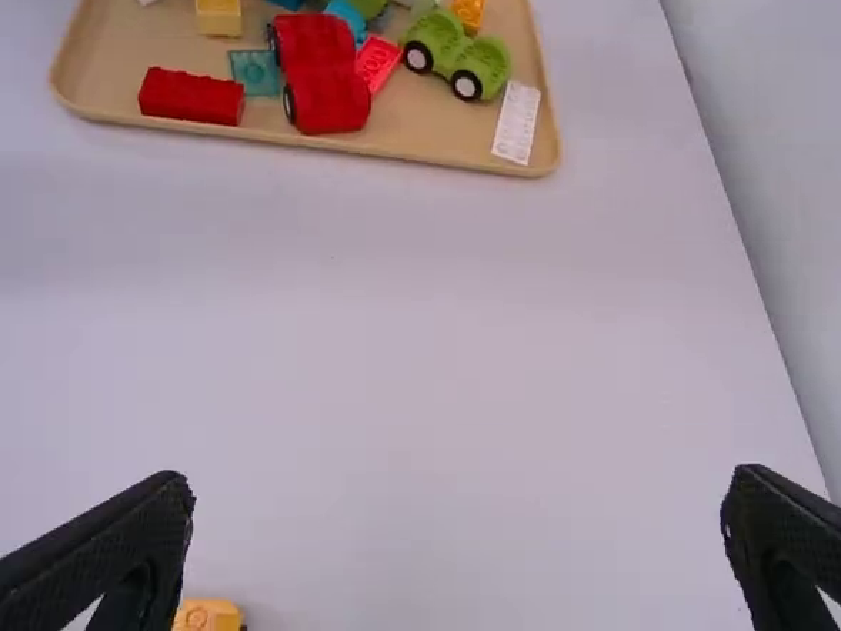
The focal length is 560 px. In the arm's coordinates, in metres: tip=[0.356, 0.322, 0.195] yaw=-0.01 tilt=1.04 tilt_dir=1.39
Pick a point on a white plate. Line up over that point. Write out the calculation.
White plate: pixel (517, 123)
Spot straight below the gripper: (337, 594)
Gap right in the image ≈ 0.109 m
Gap up in the image ≈ 0.356 m
Image right, in the arm's axes = (cos(yaw), sin(yaw)) = (cos(-0.01), sin(-0.01)) = (1.000, -0.010)
Image up, in the arm's axes = (-sin(yaw), cos(yaw)) = (0.010, 1.000)
Move = gap right × image right + gap up × image up = 0.109 × (1.000, -0.010) + 0.356 × (0.010, 1.000) = (0.113, 0.355) m
New position = tip + move = (0.356, 0.322) + (0.113, 0.355) = (0.469, 0.677) m
Distance to move = √(0.113² + 0.355²) = 0.373 m
Lined up to begin with (within 0.02 m)? 0.373 ≥ 0.02, so no
